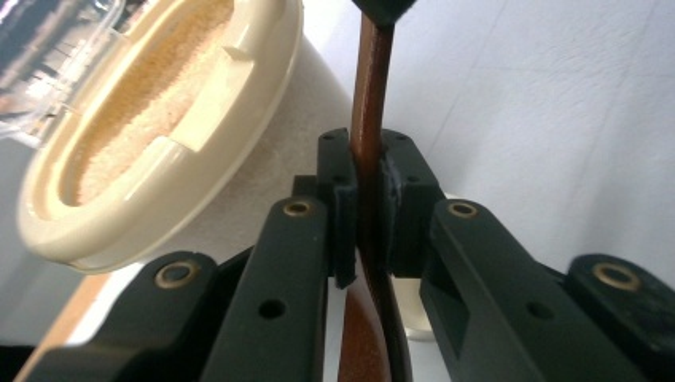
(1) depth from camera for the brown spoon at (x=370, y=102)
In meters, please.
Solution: 0.093 meters
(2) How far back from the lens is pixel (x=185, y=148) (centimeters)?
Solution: 12.7 centimeters
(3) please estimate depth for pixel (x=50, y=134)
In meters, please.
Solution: 0.219 meters
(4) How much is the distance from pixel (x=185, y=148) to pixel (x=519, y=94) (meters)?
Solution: 0.213 meters
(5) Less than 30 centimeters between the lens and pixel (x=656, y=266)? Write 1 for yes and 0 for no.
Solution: 1
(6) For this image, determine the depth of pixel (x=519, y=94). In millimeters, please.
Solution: 231 millimeters
